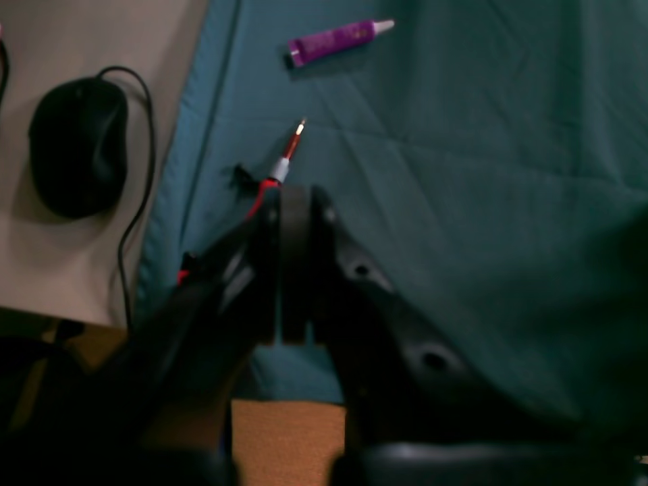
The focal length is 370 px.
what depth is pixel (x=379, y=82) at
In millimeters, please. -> 299
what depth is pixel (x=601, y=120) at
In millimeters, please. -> 304
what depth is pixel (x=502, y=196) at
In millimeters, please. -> 281
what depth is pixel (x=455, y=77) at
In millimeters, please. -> 305
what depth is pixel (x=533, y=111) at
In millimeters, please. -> 301
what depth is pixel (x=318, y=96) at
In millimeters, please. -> 292
